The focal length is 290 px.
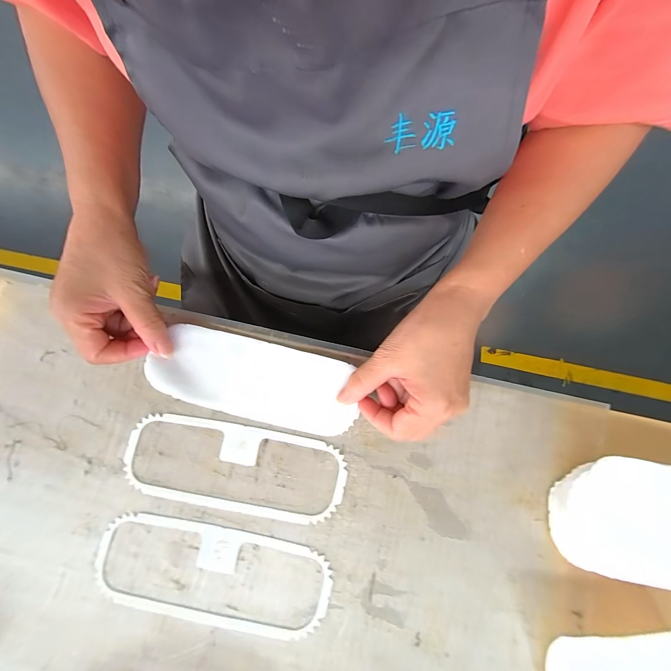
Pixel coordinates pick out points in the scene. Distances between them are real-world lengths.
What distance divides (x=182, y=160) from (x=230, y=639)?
42.2cm

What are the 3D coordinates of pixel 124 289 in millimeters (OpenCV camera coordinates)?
(-167, -37, 230)

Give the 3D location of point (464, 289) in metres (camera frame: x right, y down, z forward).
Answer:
(0.096, -0.034, 0.215)

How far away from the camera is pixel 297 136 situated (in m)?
0.18

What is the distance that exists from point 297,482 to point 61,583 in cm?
20.4

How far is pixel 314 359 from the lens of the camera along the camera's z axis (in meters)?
0.27

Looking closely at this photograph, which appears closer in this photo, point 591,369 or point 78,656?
point 78,656

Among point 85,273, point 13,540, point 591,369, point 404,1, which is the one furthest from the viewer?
point 591,369

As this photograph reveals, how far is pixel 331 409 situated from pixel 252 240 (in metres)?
0.19

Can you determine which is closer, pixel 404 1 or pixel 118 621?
pixel 404 1

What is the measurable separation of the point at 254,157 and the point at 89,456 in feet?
0.94

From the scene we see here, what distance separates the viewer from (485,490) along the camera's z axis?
25.5 cm

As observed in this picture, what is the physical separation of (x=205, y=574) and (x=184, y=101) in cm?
34.9

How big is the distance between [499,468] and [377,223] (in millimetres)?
246

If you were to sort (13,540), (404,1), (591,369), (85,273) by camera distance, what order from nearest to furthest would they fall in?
(404,1) < (85,273) < (13,540) < (591,369)

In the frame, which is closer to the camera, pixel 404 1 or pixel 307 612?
pixel 404 1

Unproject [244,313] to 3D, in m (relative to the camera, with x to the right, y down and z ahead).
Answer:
(-0.128, -0.031, 0.408)

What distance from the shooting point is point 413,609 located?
9.29 inches

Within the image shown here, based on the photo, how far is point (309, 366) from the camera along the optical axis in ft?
0.89

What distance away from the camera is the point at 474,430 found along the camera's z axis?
26.5cm

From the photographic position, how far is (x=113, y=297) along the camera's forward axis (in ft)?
0.75

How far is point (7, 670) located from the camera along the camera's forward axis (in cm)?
22.5

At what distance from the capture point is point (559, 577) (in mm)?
240
